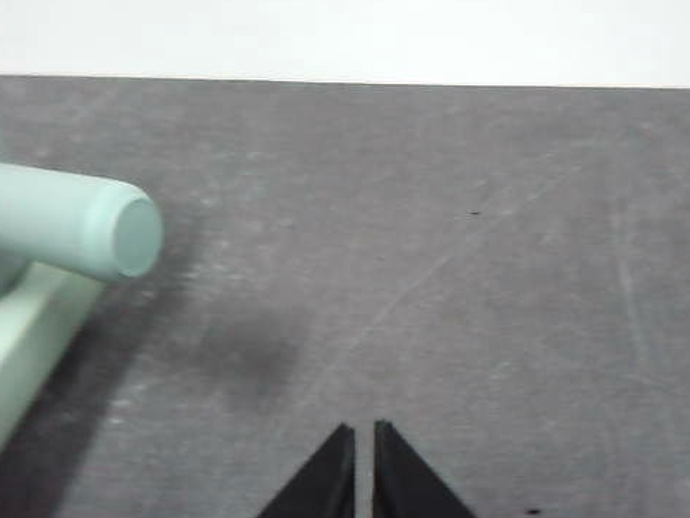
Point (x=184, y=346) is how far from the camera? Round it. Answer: about 13 in
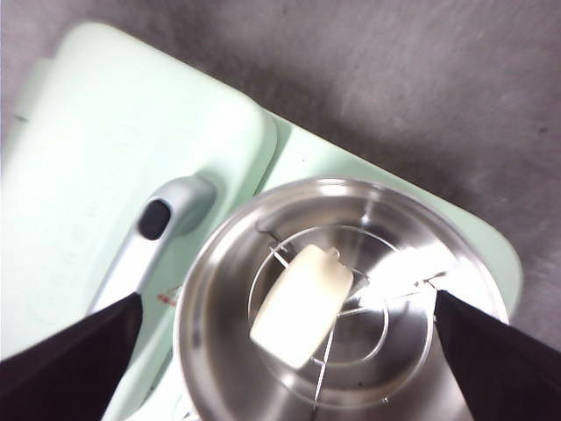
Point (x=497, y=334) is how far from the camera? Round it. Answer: about 4 in
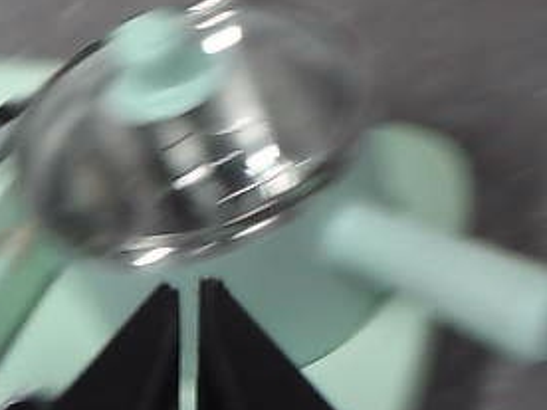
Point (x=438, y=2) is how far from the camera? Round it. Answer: about 24 in
